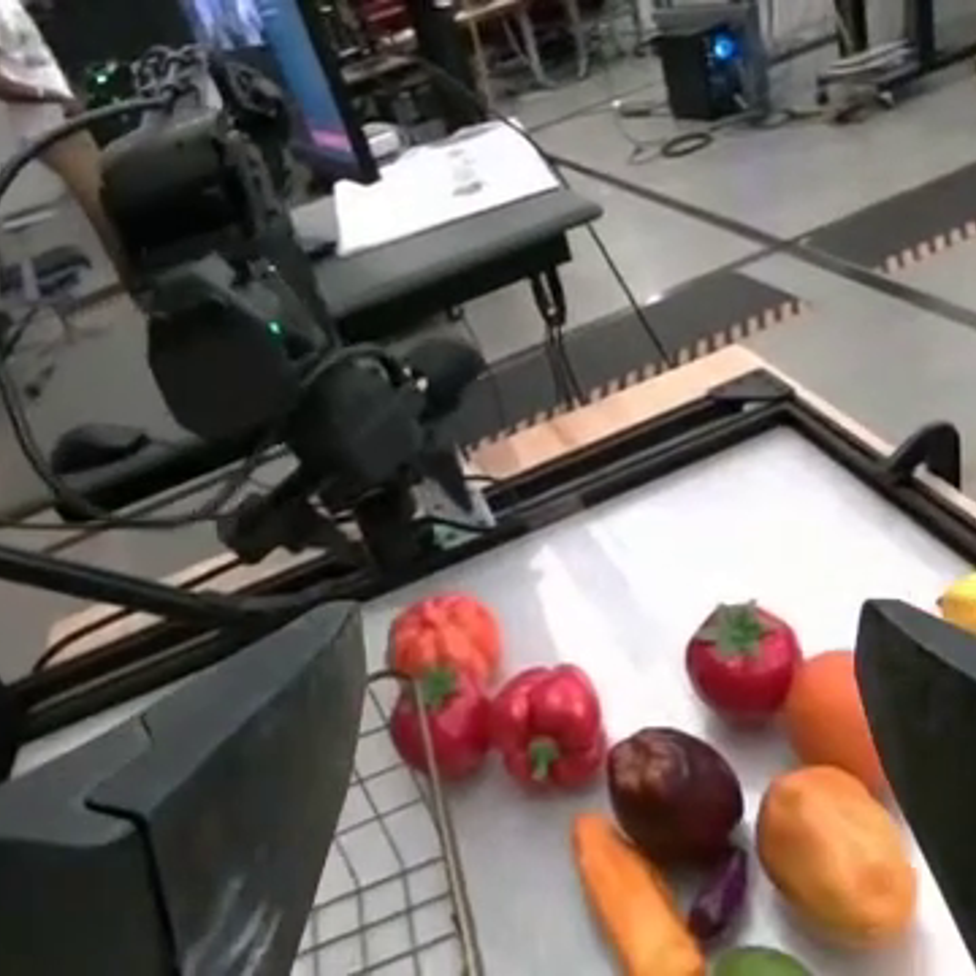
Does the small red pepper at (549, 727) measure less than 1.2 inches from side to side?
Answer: No
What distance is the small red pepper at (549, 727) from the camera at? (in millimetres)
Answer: 530 millimetres
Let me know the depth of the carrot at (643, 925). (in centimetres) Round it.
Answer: 43 centimetres
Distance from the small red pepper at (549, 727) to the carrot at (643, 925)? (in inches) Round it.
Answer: 5 inches
